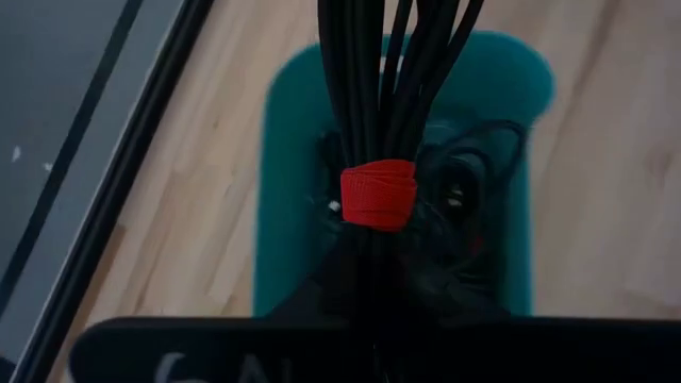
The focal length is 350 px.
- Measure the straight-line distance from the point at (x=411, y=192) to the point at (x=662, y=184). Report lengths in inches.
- 12.8 in
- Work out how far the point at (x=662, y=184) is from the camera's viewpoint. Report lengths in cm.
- 29.6 cm
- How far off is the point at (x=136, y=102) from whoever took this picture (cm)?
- 37.9 cm
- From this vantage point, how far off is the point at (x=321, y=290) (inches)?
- 2.7 in
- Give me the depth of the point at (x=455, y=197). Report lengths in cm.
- 30.2 cm
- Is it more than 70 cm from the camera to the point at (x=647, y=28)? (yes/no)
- no
